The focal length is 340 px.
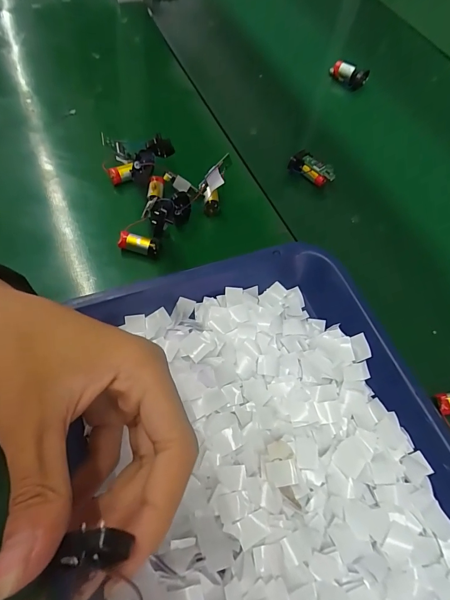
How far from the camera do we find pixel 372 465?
24.0cm

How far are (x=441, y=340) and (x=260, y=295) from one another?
2.053 ft

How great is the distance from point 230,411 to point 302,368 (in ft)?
0.213

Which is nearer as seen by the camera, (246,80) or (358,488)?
(358,488)

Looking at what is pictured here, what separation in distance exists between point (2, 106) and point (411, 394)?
508 mm

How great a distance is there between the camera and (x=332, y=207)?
0.689m

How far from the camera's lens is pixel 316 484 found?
0.746 feet

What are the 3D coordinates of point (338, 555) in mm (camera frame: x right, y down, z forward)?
(68, 152, 204)

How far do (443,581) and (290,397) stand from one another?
13.7 centimetres

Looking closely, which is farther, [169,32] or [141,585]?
[169,32]

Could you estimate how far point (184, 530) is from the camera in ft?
0.686

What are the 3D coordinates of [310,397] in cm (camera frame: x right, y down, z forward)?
(6.4, 7.2, 25.7)

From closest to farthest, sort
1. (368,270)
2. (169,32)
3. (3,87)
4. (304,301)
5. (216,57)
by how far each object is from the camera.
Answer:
(304,301), (3,87), (169,32), (216,57), (368,270)

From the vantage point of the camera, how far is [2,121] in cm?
38.3

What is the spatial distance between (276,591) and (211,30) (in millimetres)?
765

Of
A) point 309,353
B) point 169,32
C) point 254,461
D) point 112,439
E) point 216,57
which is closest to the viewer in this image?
point 112,439

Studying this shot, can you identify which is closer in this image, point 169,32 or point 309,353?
point 309,353

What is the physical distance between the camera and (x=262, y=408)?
0.807ft

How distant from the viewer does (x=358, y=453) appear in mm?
239

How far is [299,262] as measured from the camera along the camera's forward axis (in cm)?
30.4

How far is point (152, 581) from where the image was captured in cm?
19.0

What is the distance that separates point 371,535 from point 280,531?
0.061 meters

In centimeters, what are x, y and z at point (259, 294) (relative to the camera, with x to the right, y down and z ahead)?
(3.1, -0.5, 30.3)
